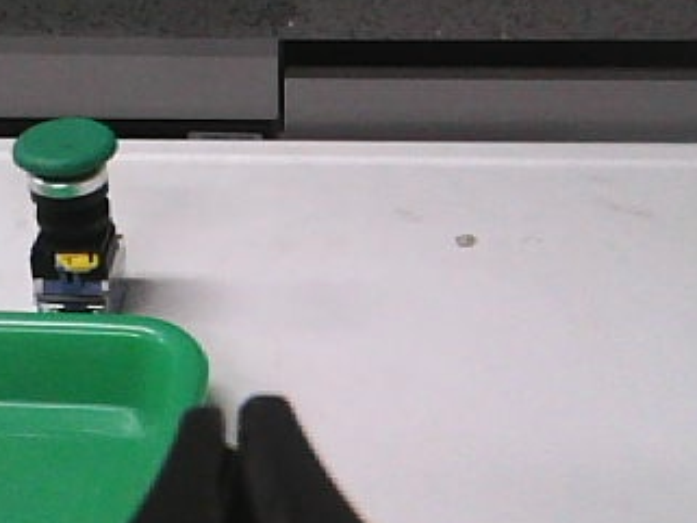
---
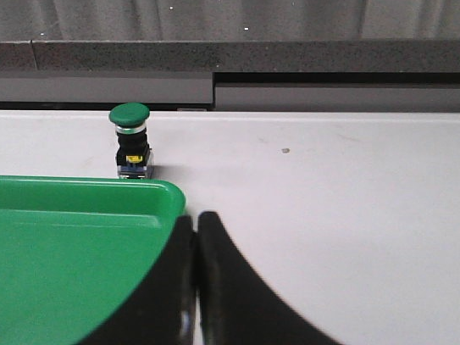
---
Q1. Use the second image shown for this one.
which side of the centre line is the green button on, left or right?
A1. left

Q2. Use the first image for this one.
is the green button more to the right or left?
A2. left

